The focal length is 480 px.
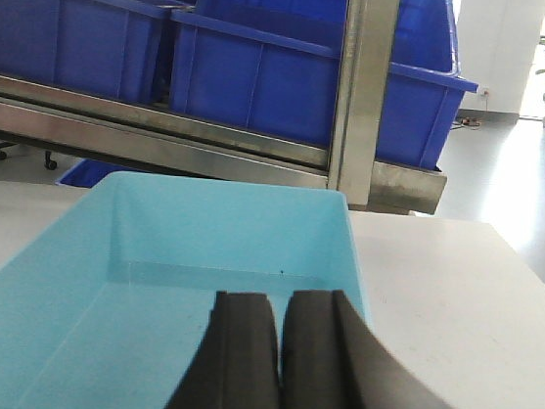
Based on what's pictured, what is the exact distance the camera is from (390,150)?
2.320 feet

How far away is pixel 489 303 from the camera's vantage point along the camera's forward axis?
52.4 centimetres

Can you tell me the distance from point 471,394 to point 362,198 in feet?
1.12

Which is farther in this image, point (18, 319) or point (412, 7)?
point (412, 7)

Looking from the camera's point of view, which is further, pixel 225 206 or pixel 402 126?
pixel 402 126

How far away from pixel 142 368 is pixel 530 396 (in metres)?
0.32

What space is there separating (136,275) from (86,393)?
0.16m

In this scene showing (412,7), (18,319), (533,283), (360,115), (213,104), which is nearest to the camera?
(18,319)

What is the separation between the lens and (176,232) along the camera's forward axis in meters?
0.52

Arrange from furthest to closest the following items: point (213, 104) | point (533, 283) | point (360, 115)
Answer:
point (213, 104) > point (360, 115) > point (533, 283)

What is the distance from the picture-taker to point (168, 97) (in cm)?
75.7

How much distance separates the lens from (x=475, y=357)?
0.44 meters

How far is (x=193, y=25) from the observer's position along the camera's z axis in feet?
2.34

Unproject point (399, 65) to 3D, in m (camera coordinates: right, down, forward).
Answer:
(0.175, -0.192, 0.657)

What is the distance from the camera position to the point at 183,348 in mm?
420

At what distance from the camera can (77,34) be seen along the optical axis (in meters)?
0.73

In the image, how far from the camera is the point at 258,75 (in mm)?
728

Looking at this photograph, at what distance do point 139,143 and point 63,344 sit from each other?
0.38 meters

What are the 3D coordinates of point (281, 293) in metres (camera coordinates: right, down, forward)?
(0.009, 0.092, 0.504)

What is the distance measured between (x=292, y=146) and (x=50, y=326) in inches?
16.76

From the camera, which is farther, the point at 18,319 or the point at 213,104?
the point at 213,104

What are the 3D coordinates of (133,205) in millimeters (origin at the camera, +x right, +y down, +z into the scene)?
(-144, 1, 508)

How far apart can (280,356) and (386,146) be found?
2.119 ft
